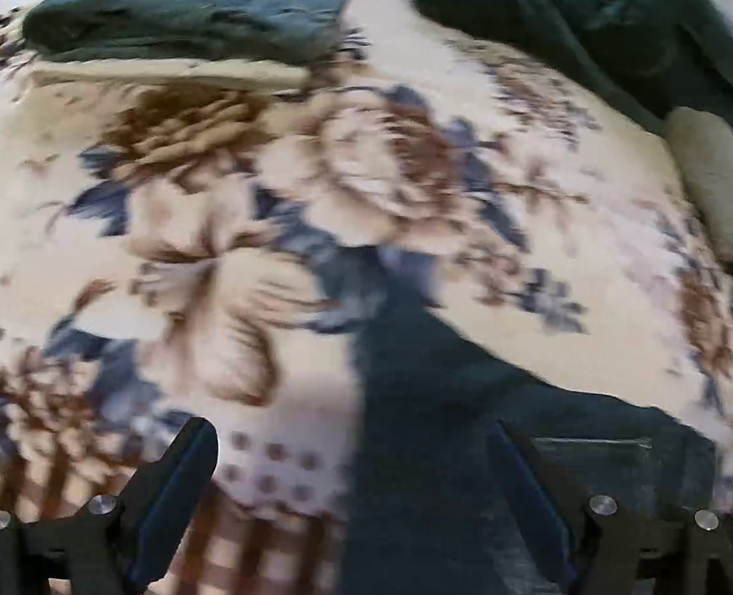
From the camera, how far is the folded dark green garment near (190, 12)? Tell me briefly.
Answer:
Estimated at 10.0 inches.
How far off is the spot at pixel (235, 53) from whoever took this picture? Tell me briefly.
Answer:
11.8 inches, roughly.
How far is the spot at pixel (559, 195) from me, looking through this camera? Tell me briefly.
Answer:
I'd estimate 14.0 inches.
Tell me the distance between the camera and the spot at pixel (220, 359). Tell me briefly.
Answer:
The depth is 8.4 inches.
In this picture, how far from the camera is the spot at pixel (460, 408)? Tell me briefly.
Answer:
8.8 inches.
